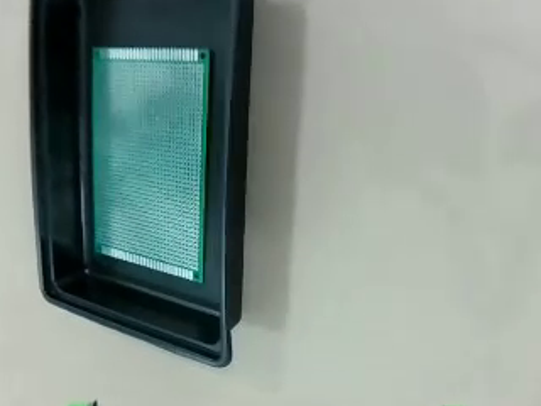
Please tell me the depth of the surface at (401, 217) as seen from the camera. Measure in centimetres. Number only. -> 25.4
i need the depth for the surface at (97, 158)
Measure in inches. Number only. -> 13.4
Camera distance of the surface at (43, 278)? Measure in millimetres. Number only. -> 339
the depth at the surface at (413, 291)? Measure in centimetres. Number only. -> 25.7
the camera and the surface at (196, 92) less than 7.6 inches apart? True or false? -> false
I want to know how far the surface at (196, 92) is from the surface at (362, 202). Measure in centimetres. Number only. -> 9.9
